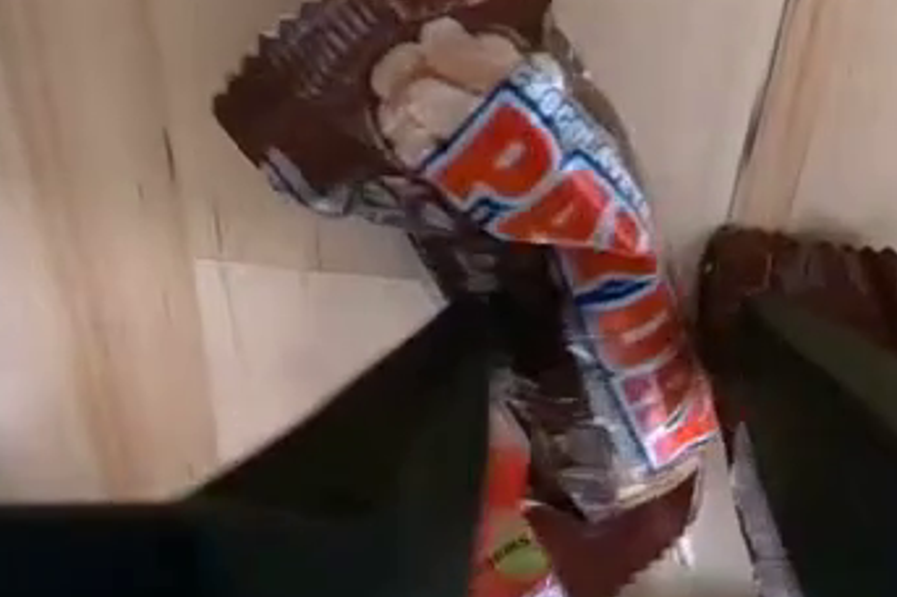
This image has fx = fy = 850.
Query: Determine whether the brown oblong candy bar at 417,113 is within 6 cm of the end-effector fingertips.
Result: Yes.
